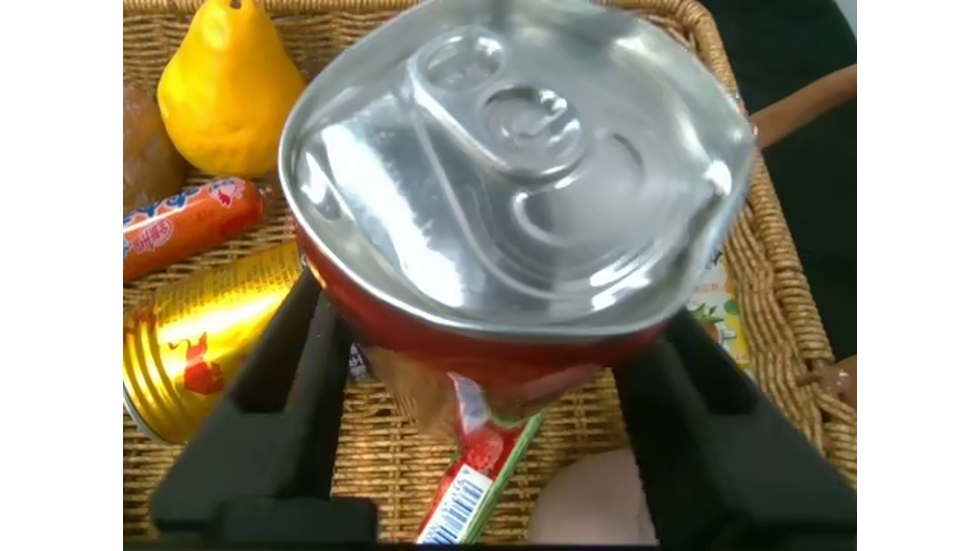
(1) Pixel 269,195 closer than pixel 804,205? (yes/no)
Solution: Yes.
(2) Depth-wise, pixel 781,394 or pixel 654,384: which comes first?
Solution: Pixel 654,384.
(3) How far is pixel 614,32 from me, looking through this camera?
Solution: 0.098 meters.
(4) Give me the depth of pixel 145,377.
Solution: 0.178 meters.
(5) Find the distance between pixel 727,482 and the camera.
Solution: 0.080 meters.
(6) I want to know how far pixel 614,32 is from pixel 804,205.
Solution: 0.257 meters.
